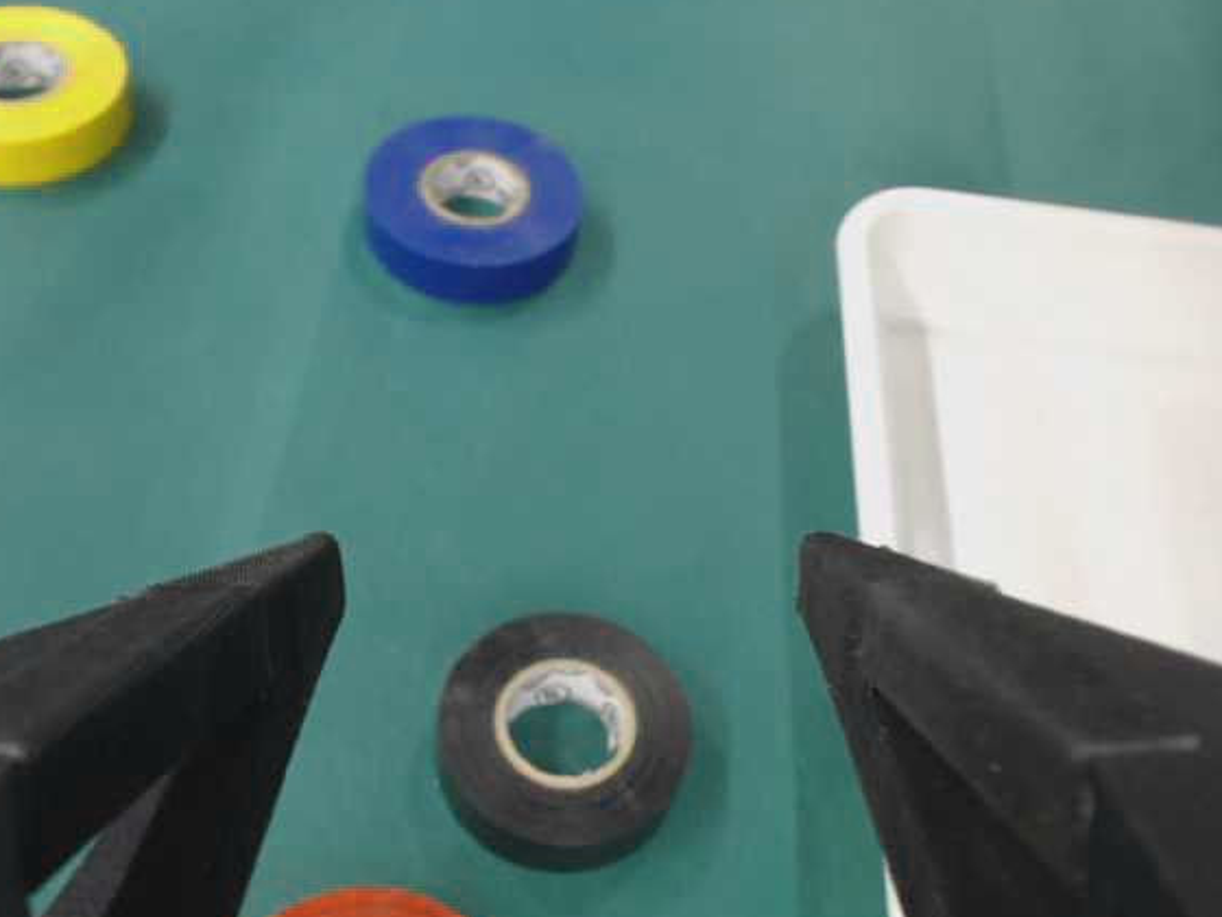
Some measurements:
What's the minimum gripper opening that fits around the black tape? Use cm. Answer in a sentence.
Side to side, the width of the black tape is about 6.4 centimetres.

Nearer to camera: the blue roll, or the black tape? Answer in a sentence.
Between the blue roll and the black tape, the one more in the foreground is the black tape.

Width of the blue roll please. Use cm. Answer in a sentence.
The real-world width of the blue roll is close to 7.0 centimetres.

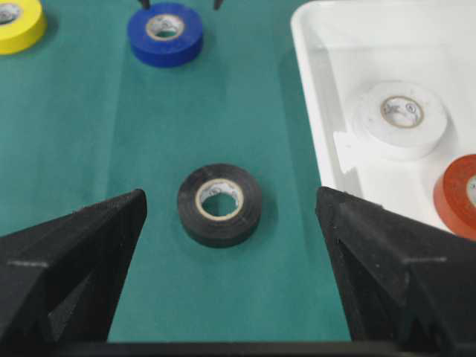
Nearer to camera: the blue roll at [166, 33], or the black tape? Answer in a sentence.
Between the blue roll at [166, 33] and the black tape, the one more in the foreground is the black tape.

